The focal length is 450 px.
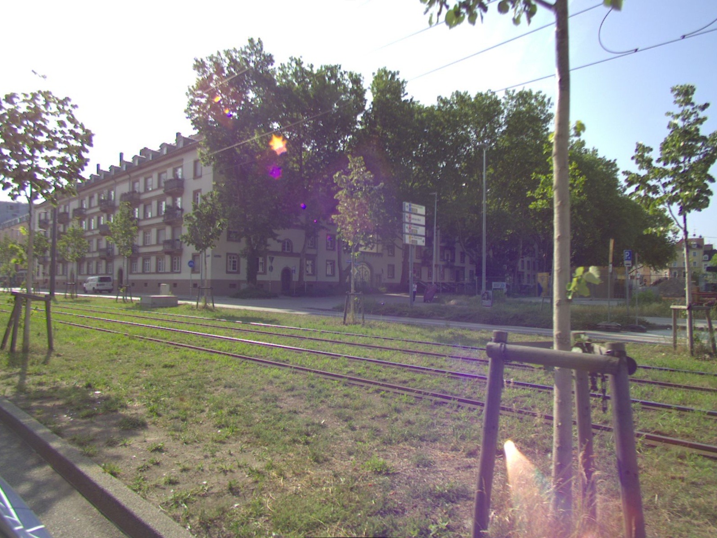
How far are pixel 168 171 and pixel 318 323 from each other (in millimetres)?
40677

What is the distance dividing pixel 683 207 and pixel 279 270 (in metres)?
42.9

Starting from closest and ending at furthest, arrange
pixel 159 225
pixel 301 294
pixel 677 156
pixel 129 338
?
pixel 677 156 < pixel 129 338 < pixel 301 294 < pixel 159 225

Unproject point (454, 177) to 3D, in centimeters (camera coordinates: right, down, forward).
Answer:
(1068, -991, 5000)

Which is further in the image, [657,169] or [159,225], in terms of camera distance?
[159,225]

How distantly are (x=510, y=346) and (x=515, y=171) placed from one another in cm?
5037

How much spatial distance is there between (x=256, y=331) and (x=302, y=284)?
103 ft

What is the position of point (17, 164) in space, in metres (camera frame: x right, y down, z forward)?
(-6.37, -1.90, 8.25)

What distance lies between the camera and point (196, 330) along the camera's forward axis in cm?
1347

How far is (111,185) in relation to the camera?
60164 millimetres

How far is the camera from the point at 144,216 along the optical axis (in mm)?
53461

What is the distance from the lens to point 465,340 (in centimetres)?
1172

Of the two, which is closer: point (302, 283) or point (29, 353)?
point (29, 353)

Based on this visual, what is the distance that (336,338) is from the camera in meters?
12.0

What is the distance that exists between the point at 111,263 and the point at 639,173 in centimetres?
6280

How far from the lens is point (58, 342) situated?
9.70m

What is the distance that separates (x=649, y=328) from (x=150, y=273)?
49.2m

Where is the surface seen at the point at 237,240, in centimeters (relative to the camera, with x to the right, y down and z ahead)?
(-1071, -248, 3930)

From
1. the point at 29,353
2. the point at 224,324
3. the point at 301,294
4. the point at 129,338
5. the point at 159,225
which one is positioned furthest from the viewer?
the point at 159,225

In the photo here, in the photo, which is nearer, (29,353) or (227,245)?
(29,353)

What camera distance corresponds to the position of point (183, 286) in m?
46.5

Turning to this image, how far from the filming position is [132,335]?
11.4 m

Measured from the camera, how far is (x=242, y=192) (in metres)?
39.5
